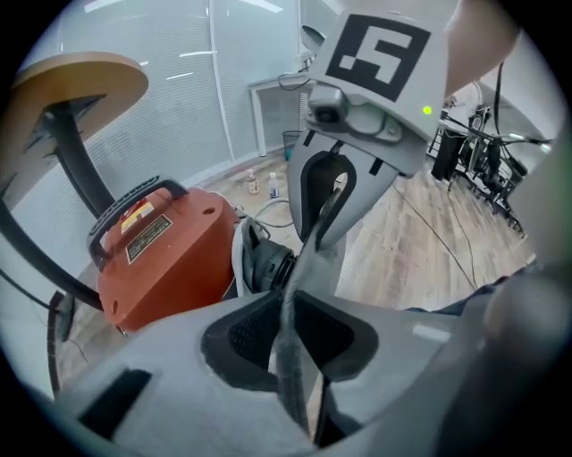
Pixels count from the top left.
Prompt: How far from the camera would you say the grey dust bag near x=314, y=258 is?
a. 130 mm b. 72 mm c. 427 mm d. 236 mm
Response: a

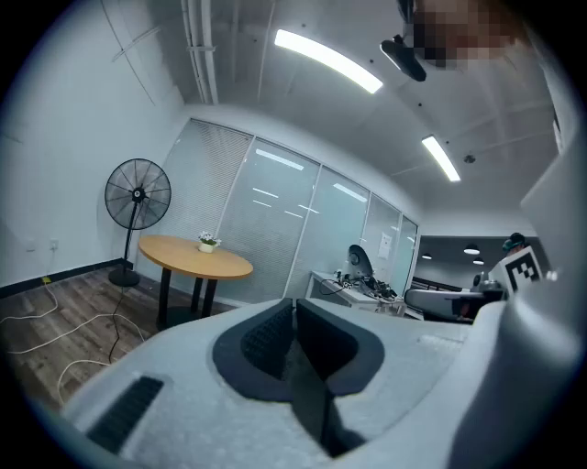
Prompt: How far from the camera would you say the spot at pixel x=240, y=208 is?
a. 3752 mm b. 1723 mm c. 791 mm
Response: b

